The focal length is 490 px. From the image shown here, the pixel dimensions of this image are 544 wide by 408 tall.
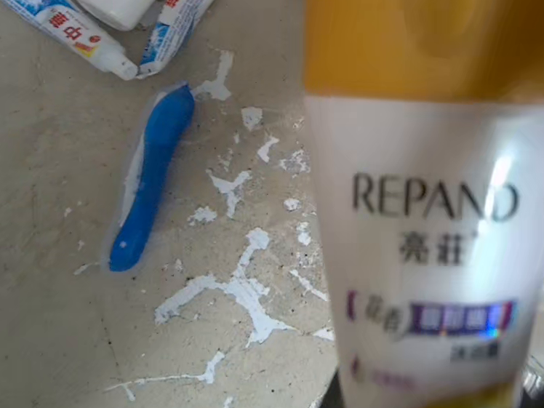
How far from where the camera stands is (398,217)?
0.200ft

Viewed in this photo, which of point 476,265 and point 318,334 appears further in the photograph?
point 318,334

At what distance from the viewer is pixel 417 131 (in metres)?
0.058

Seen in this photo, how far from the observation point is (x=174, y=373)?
1.026 ft

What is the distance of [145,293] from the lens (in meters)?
0.321

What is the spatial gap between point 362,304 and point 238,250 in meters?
0.255

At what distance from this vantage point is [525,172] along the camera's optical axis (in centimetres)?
5.7

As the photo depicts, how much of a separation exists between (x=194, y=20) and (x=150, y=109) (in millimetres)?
60

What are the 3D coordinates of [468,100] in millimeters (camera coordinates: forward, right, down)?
(55, 23, -11)

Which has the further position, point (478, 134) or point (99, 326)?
point (99, 326)

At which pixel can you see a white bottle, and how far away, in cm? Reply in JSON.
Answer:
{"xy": [441, 213], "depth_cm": 5.9}

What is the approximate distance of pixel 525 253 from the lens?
6.0cm

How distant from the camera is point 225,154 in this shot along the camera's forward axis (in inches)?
12.96

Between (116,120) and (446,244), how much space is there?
1.007 feet

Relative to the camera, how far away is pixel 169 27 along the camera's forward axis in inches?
12.85

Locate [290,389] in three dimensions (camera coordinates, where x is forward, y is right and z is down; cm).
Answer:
(30.4, 1.5, 9.5)

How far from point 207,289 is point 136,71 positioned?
0.434 feet

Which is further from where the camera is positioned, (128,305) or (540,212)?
(128,305)
